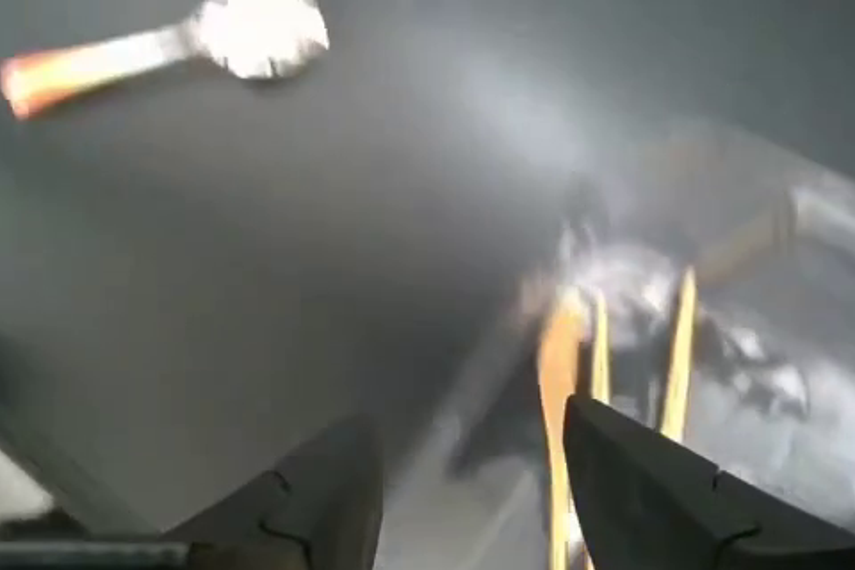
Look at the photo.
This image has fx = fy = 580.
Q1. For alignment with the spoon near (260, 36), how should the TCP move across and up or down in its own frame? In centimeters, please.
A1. The gripper should go 8.8 cm left and 8.7 cm up.

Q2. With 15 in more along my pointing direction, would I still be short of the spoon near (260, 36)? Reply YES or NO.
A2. NO.

